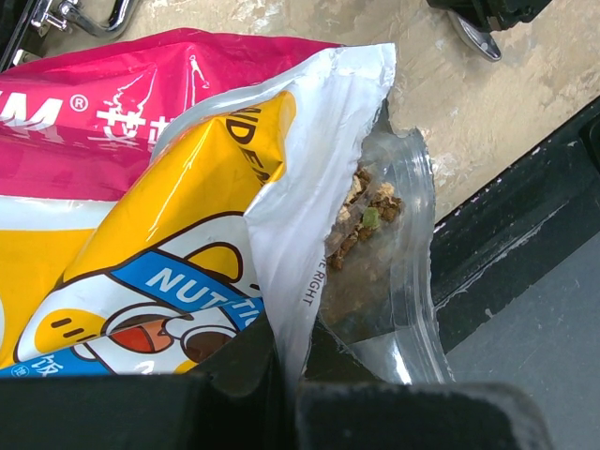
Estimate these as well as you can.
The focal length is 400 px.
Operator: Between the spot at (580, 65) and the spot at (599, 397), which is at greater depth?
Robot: the spot at (599, 397)
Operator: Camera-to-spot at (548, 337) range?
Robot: 39.3 centimeters
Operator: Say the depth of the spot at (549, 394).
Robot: 41.1 centimeters
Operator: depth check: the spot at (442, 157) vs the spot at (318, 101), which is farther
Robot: the spot at (442, 157)
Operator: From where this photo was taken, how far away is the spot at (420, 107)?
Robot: 31.5 centimeters
